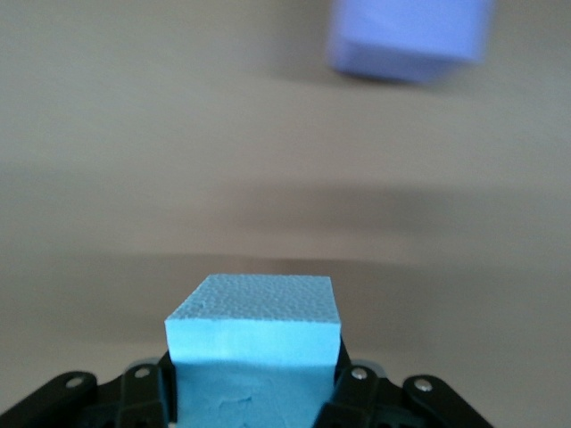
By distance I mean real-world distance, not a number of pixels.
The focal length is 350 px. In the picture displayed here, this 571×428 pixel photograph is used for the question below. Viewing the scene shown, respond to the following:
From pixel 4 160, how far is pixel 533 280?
35.7cm

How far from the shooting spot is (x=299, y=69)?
0.206 meters

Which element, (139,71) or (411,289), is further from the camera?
(411,289)

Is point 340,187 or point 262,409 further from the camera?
point 340,187

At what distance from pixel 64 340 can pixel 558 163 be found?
0.354m

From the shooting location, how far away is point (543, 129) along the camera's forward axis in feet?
0.715

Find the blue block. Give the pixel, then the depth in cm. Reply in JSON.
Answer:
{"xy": [254, 332], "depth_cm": 11.1}

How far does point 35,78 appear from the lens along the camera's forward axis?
20.4 cm

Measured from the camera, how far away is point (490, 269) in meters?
0.236

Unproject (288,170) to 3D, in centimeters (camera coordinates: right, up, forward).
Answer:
(0.1, 2.8, 21.9)

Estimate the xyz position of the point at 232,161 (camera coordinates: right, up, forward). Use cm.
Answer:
(-3.5, 3.4, 21.7)

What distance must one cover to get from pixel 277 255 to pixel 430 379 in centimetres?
13.5

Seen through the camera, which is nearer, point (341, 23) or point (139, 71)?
point (341, 23)

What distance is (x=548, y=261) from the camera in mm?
236

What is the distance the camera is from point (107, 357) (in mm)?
242

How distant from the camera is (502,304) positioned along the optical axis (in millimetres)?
242

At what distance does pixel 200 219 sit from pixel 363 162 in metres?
0.111

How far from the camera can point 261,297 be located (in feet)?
0.442
